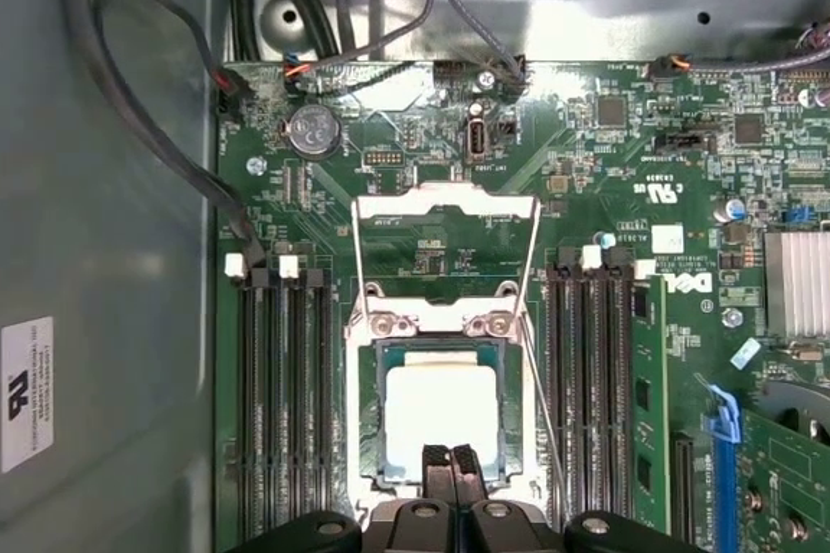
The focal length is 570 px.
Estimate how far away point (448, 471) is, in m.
0.133
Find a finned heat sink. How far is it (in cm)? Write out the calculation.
Pixel: (826, 282)
Endpoints: (825, 232), (827, 336)
Apparent size = √((827 - 825)² + (336 - 232)²) = 104 px
Actual size ≈ 4.1 cm
Distance = focal length · actual size / apparent size = 570 · 4.1 / 104 = 22.5 cm
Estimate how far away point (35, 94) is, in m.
0.125
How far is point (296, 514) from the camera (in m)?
0.223
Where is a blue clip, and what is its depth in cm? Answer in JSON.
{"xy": [722, 415], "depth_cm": 22.0}
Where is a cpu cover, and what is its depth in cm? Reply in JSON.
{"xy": [448, 196], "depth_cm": 18.0}
